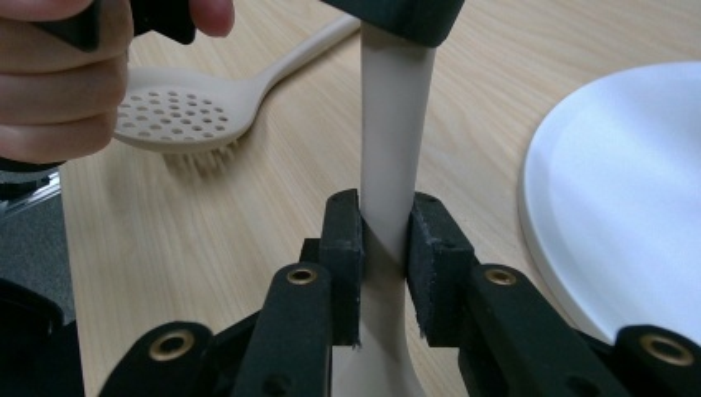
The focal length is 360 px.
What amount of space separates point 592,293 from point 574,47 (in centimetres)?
19.0

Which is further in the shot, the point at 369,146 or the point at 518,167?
the point at 518,167

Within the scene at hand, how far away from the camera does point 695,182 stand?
178mm

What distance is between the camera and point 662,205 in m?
0.174

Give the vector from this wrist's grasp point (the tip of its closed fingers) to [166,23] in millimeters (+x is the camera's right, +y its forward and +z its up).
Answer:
(-81, 27, 75)

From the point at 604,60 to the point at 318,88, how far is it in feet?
0.663

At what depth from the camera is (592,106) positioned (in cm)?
21.3

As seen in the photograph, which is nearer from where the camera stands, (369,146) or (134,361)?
(134,361)

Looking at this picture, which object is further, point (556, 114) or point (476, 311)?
point (556, 114)

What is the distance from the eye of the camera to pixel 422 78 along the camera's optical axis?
0.070m

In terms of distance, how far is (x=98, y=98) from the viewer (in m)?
0.123

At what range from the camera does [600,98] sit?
21.5 centimetres

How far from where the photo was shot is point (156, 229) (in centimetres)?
22.2

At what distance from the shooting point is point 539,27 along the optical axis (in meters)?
0.275

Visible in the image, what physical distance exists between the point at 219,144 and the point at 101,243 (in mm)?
95

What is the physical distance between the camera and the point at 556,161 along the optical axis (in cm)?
19.6

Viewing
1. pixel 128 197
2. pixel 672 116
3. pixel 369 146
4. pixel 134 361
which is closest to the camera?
pixel 134 361

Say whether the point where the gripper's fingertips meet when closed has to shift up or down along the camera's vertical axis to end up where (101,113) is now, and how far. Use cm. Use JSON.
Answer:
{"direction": "up", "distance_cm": 3.7}

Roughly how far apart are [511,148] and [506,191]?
0.032m

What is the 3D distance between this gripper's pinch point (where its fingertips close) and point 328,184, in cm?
11.2

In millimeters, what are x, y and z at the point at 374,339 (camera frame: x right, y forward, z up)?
(6, 90, -36)

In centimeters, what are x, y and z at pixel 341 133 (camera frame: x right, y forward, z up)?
(-0.6, 24.3, 4.4)

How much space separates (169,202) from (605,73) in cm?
30.2

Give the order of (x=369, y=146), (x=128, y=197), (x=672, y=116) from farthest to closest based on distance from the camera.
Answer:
(x=128, y=197) → (x=672, y=116) → (x=369, y=146)

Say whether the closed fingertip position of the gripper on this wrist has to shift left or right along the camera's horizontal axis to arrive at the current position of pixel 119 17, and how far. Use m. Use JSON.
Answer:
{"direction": "left", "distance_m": 0.083}

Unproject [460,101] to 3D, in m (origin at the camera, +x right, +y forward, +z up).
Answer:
(0.075, 0.244, 0.065)

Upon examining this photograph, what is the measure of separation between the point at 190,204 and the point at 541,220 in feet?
0.667
